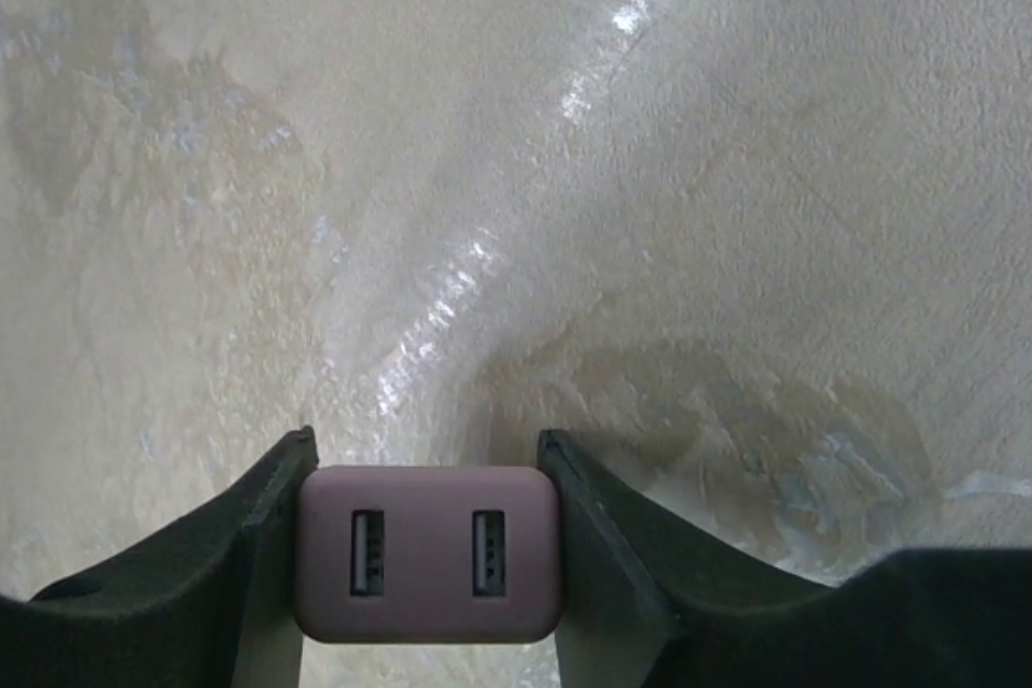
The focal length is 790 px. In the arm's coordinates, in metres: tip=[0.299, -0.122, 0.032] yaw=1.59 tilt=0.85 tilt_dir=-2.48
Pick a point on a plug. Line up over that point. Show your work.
Plug: at (424, 541)
Spot straight below the gripper: (487, 409)
Gap right in the image ≈ 0.021 m (as if seen from straight overhead; perspective puts the point's pixel left of the landing spot)
Gap up in the image ≈ -0.001 m
Image right, in the arm's axes = (cos(yaw), sin(yaw)) = (cos(1.59), sin(1.59)) = (-0.019, 1.000)
Image up, in the arm's axes = (-sin(yaw), cos(yaw)) = (-1.000, -0.019)
Move = gap right * image right + gap up * image up = 0.021 * (-0.019, 1.000) + (-0.001) * (-1.000, -0.019) = (0.001, 0.021) m
New position = tip + move = (0.299, -0.122) + (0.001, 0.021) = (0.300, -0.101) m
Distance to move = sqrt(0.001^2 + 0.021^2) = 0.021 m
Lined up to begin with (within 0.02 m)? 0.021 >= 0.02, so no
